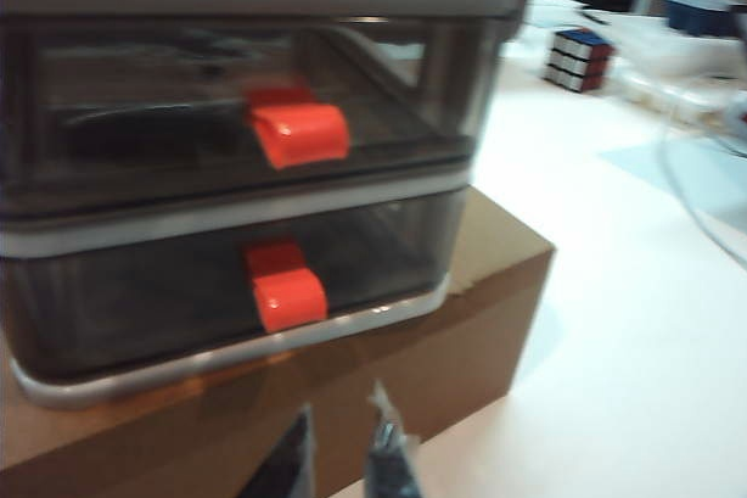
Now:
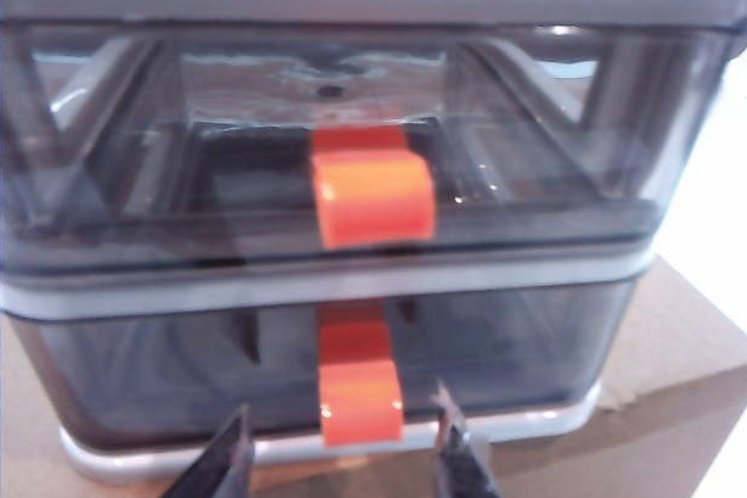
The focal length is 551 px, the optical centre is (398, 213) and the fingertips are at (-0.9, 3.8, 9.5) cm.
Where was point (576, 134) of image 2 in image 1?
[416, 94]
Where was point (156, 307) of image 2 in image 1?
[130, 238]
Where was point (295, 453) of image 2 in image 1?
[234, 356]
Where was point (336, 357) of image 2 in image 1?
[265, 271]
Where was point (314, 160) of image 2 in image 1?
[253, 111]
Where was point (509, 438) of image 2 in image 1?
[392, 322]
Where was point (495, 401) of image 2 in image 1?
[379, 295]
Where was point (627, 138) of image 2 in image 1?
[448, 95]
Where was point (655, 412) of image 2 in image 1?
[486, 293]
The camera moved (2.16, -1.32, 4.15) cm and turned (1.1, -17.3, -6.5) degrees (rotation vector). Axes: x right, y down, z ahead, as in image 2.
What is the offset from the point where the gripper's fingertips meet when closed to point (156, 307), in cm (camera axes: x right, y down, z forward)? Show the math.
Match in image 1: (130, 238)
Lens distortion: small
Corrected for the turn = (130, 238) rotated by (-1.1, 17.3, 6.5) degrees = (312, 227)
Shift in x = 312 - 156 = 156 px
Pixels from centre = 312 - 398 = -86 px
Depth = (focal length × move right - pixels from centre × move ahead) / shift = (551 × 2.16 - (-86) × 4.15) / 156 = (1190.16 - (-356.9)) / 156 = 1547.06 / 156 = 9.9 cm
Right of the camera = (x - centre x) × depth / focal length = (156 - 398) × 9.9 / 551 = -4.3 cm
Down from the camera = (y - centre y) × depth / focal length = (307 - 213) × 9.9 / 551 = 1.7 cm
Offset = (right, down, depth) - fingertips = (-4.3, 1.7, 9.9) - (-0.9, 3.8, 9.5) = (-3.4, -2.1, 0.4) cm
Between the fingers? maybe
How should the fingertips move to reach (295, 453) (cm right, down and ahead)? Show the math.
Match in image 1: (234, 356)
Lens distortion: small
Corrected for the turn = (234, 356) rotated by (-1.1, 17.3, 6.5) degrees = (389, 351)
Shift in y = 351 - 453 = -102 px
Pixels from centre = 351 - 213 = 138 px
Depth = (focal length × move down - pixels from centre × move ahead) / shift = (551 × (-1.32) - 138 × 4.15) / (-102) = (-727.32 - 572.7) / (-102) = -1300.02 / (-102) = 12.7 cm
Right of the camera = (x - centre x) × depth / focal length = (295 - 398) × 12.7 / 551 = -2.4 cm
Down from the camera = (y - centre y) × depth / focal length = (453 - 213) × 12.7 / 551 = 5.5 cm
Offset = (right, down, depth) - fingertips = (-2.4, 5.5, 12.7) - (-0.9, 3.8, 9.5) = (-1.5, 1.7, 3.2) cm
Between the fingers? no
